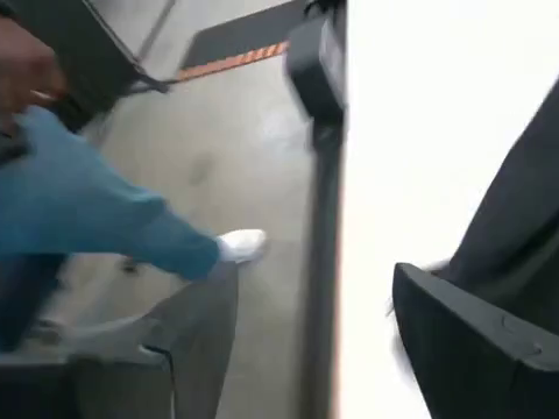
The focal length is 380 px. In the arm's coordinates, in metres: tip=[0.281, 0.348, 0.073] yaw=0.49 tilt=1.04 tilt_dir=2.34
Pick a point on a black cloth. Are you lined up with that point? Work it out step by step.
Black cloth: pixel (554, 256)
Where the gripper would land, going straight down: (377, 341)
Gap right in the picture: about 0.077 m
Gap up in the picture: about 0.027 m
Picture right, in the arm's axes = (cos(yaw), sin(yaw)) = (cos(0.49), sin(0.49)) = (0.882, 0.471)
Picture up, in the arm's axes = (-sin(yaw), cos(yaw)) = (-0.471, 0.882)
Move = gap right * picture right + gap up * picture up = 0.077 * (0.882, 0.471) + 0.027 * (-0.471, 0.882) = (0.055, 0.060) m
New position = tip + move = (0.281, 0.348) + (0.055, 0.060) = (0.336, 0.408) m
Length of the move = sqrt(0.055^2 + 0.060^2) = 0.081 m
Lined up (within 0.02 m)? 0.081 >= 0.02, so no
